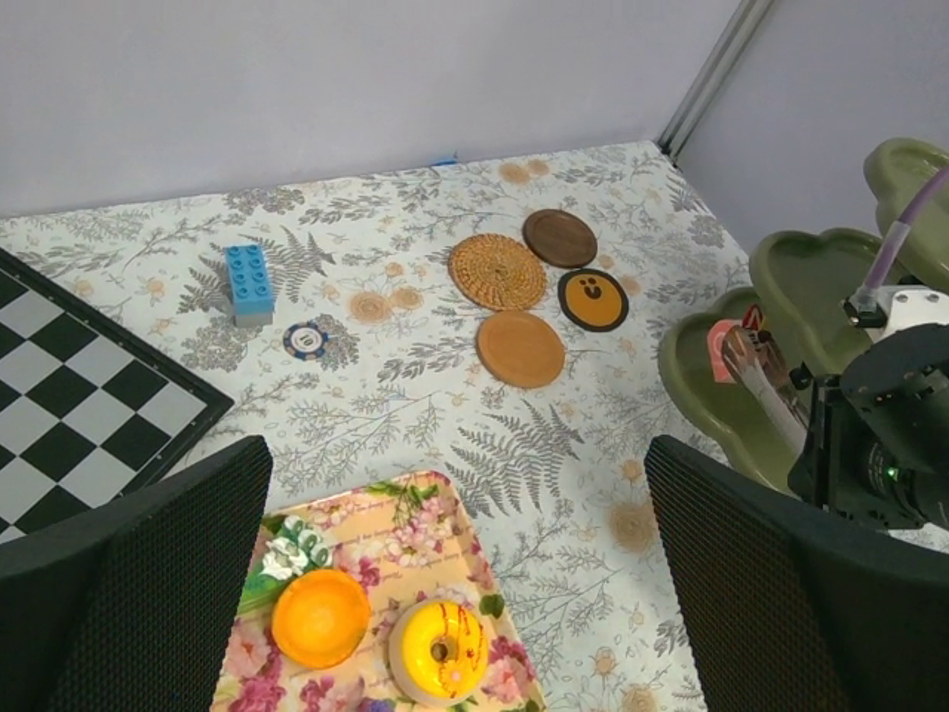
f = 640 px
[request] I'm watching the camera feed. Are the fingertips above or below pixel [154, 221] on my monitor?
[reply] Below
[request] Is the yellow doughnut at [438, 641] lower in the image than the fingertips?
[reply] Yes
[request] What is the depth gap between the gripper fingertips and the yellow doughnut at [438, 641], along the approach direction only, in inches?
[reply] ~2.1 in
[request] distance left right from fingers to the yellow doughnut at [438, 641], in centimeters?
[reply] Left 2.0 cm
